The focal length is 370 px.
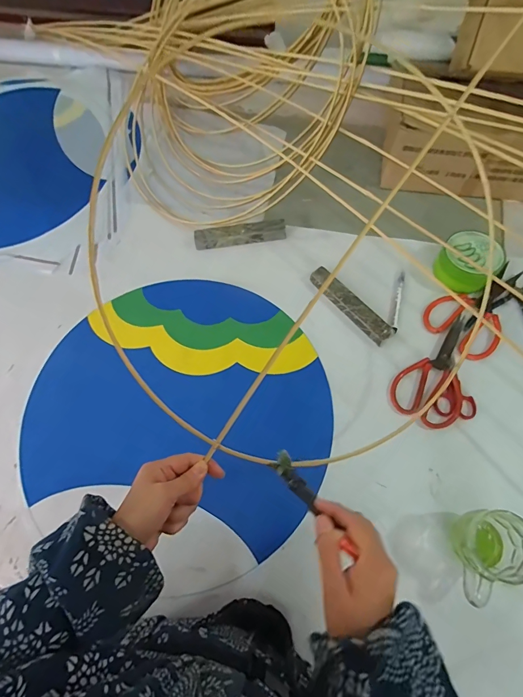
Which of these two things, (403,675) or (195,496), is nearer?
(403,675)

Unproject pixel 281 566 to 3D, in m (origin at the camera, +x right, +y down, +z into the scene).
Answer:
(0.028, 0.299, 0.509)

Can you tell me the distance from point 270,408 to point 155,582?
30.2 cm

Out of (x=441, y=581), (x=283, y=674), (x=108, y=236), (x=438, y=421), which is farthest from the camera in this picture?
(x=108, y=236)

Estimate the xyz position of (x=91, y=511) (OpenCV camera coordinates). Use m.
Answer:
(-0.151, 0.146, 0.332)

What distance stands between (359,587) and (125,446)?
447 mm

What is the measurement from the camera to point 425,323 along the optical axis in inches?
25.65

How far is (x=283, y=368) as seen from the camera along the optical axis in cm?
62.7

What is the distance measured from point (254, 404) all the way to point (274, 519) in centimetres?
17.1

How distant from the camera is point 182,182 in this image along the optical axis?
2.677 feet

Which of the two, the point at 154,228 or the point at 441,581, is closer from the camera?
the point at 441,581

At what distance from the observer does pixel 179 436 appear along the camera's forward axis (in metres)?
0.651

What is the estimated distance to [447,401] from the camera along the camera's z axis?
598mm

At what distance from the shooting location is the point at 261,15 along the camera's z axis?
848mm

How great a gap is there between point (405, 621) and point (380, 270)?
21.55 inches

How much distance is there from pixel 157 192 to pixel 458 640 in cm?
94.3

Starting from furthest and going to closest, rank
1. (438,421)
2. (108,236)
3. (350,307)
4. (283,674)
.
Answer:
(108,236) → (350,307) → (438,421) → (283,674)

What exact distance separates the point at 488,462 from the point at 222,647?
0.450 meters

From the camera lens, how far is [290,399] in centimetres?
60.9

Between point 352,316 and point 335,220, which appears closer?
point 352,316

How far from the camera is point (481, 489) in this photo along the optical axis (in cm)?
54.9

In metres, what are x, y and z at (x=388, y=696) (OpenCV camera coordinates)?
(0.095, 0.260, 0.278)

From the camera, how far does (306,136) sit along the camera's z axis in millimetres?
713
